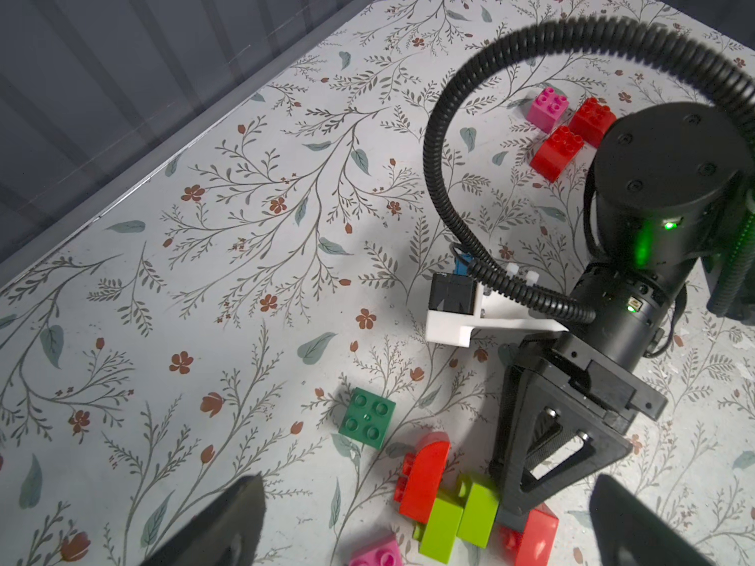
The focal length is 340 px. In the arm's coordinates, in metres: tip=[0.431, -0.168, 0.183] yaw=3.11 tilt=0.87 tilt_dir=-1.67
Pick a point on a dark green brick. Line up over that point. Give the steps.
Dark green brick: at (365, 423)
Where the gripper would land: (405, 466)
Offset right in the picture ≈ -0.029 m
Offset up in the picture ≈ 0.026 m
Picture right, in the arm's axes = (cos(yaw), sin(yaw)) = (cos(3.11), sin(3.11)) = (-1.000, 0.032)
Picture up, in the arm's axes = (-sin(yaw), cos(yaw)) = (-0.032, -1.000)
Move = offset right * picture right + offset up * picture up = -0.029 * (-1.000, 0.032) + 0.026 * (-0.032, -1.000) = (0.028, -0.027) m
Target = tip + move = (0.431, -0.168) + (0.028, -0.027) = (0.459, -0.195) m
Length of the move = sqrt(0.028^2 + (-0.027)^2) = 0.039 m
Lined up already (within 0.02 m)? 0.039 >= 0.02, so no
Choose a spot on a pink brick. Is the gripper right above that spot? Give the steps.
Pink brick: at (549, 107)
Where the gripper would land: (405, 466)
Offset right in the picture ≈ 0.148 m
Offset up in the picture ≈ 0.328 m
Picture right, in the arm's axes = (cos(yaw), sin(yaw)) = (cos(3.11), sin(3.11)) = (-1.000, 0.032)
Picture up, in the arm's axes = (-sin(yaw), cos(yaw)) = (-0.032, -1.000)
Move = offset right * picture right + offset up * picture up = 0.148 * (-1.000, 0.032) + 0.328 * (-0.032, -1.000) = (-0.158, -0.323) m
Target = tip + move = (0.431, -0.168) + (-0.158, -0.323) = (0.273, -0.491) m
Length of the move = sqrt((-0.158)^2 + (-0.323)^2) = 0.360 m
Lined up (within 0.02 m)? 0.360 >= 0.02, so no
